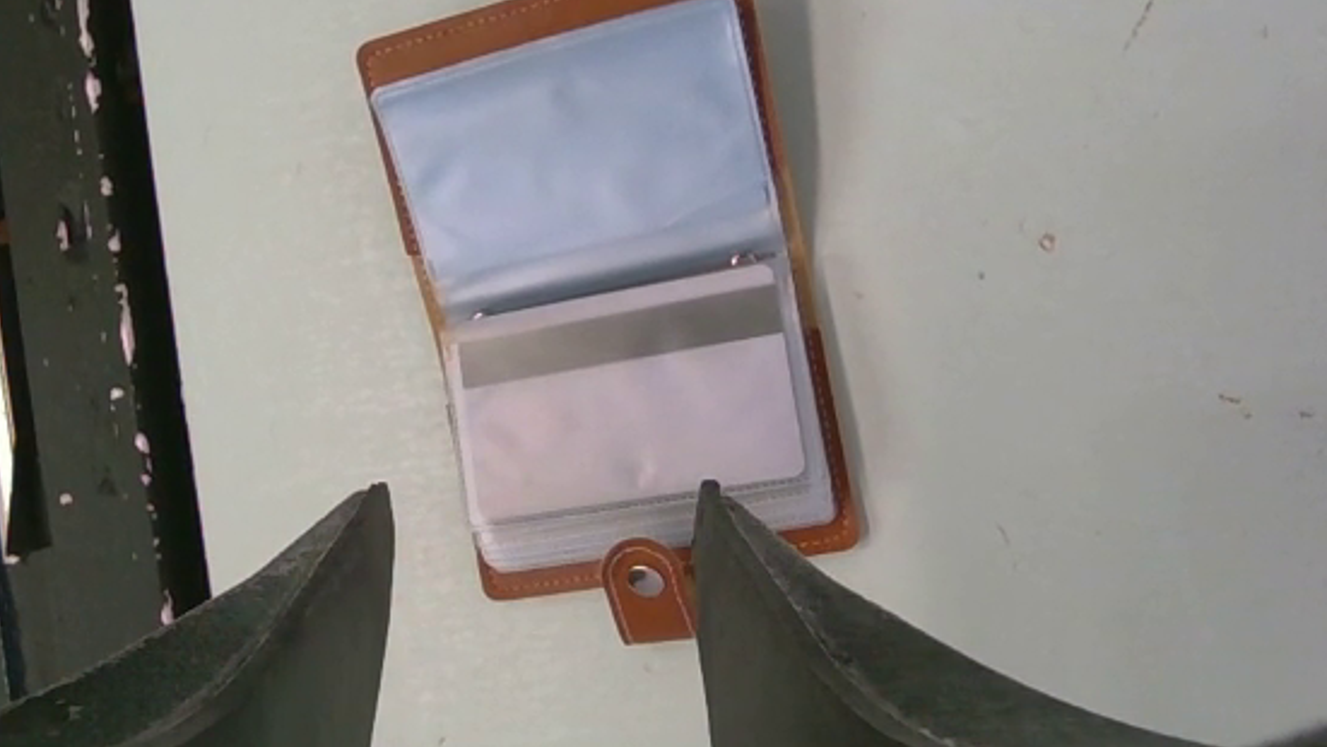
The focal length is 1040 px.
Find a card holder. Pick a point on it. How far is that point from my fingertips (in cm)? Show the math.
Where the fingertips would meet: pixel (539, 513), depth: about 14.9 cm
Card holder: pixel (581, 143), depth: about 26.2 cm
Ahead = object depth - fingertip depth = 26.2 - 14.9 = 11.3 cm
Right of the fingertips: about 0.9 cm
Down from the fingertips: about -8.0 cm
Distance = sqrt(ahead^2 + right^2 + down^2) = sqrt(11.3^2 + 0.9^2 + (-8.0)^2) = 13.9 cm
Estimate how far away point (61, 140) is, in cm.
32.6
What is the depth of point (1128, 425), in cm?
25.5
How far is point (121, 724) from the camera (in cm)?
7.1
